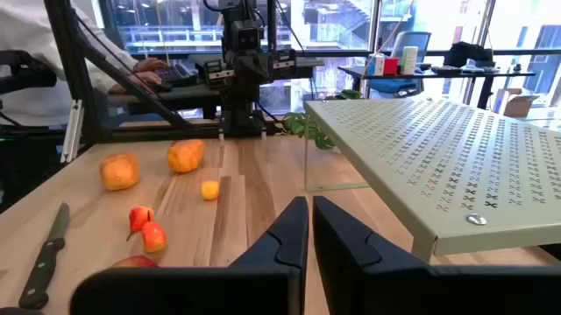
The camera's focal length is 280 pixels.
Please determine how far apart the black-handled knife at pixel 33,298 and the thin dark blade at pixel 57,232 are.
~12.5 centimetres
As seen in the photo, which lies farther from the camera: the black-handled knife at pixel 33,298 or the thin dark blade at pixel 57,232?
The thin dark blade
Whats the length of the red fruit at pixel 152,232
~3.7 centimetres
